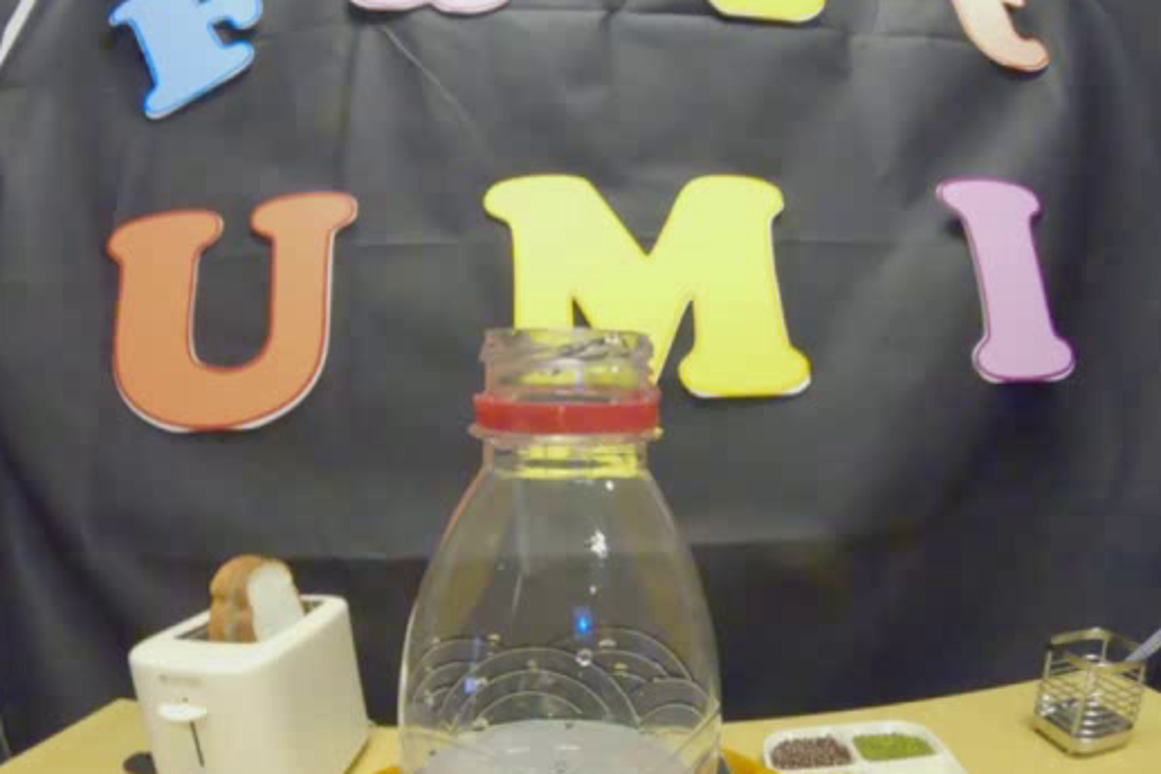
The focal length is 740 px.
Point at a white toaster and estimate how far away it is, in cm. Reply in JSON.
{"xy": [254, 712], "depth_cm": 45.5}
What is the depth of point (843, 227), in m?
0.786
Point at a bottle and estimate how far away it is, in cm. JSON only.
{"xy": [555, 656], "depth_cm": 10.1}
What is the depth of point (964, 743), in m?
0.555
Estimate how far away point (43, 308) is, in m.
0.726
